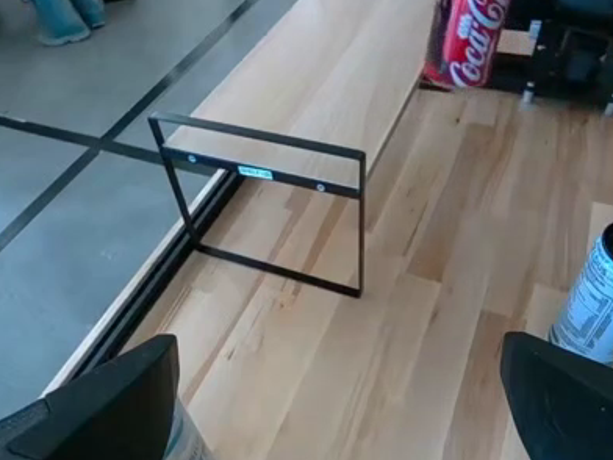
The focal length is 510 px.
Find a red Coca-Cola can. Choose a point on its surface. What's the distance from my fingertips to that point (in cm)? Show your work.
Where the fingertips would meet: at (343, 360), depth ≈ 11.0 cm
Red Coca-Cola can: at (471, 14), depth ≈ 45.1 cm
Forward = object depth - fingertip depth = 45.1 - 11.0 = 34.1 cm
Right of the fingertips ≈ 14.7 cm
Down from the fingertips ≈ -25.0 cm
Total distance = √(forward² + right² + down²) = √(34.1² + 14.7² + (-25.0)²) = 44.8 cm
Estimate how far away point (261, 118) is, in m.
0.484
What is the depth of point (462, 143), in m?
0.667
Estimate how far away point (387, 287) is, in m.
0.528
